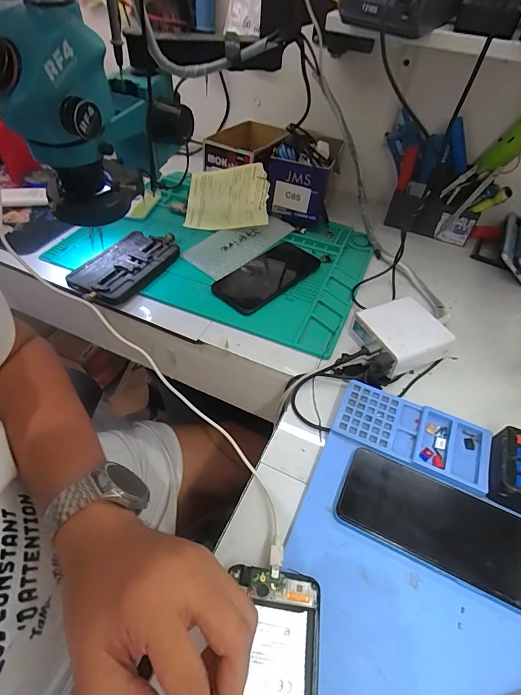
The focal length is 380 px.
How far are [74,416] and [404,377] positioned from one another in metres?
0.361

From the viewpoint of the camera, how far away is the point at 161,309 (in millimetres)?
513

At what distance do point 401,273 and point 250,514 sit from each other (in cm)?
43.2

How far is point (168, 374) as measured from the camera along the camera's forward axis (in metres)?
0.569

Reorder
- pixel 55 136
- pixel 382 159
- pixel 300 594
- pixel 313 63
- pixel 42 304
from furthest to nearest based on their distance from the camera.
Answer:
pixel 382 159, pixel 42 304, pixel 313 63, pixel 55 136, pixel 300 594

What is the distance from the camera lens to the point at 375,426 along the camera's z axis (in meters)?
0.391

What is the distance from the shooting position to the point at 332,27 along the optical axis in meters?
0.442

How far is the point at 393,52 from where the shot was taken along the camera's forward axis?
0.464 m

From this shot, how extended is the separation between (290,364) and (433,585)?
0.817 ft

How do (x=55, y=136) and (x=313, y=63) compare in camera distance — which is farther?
(x=313, y=63)

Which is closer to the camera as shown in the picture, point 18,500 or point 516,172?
point 18,500

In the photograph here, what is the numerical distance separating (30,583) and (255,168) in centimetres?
58.3

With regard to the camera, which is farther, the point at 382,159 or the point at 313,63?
the point at 382,159

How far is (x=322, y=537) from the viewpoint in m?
0.325

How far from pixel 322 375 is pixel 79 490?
27.6 centimetres

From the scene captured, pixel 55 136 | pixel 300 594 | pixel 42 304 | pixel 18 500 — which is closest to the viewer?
pixel 300 594

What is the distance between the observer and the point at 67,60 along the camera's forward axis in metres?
0.333

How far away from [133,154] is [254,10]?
33.9cm

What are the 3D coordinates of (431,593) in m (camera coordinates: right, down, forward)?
(0.136, 0.196, 0.302)

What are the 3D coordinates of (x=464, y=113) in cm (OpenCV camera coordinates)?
(29.2, -33.4, 54.3)

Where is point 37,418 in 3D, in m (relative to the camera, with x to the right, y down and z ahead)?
(-0.191, 0.061, 0.325)

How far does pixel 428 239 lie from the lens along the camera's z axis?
0.665 m

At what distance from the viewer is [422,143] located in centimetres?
61.6
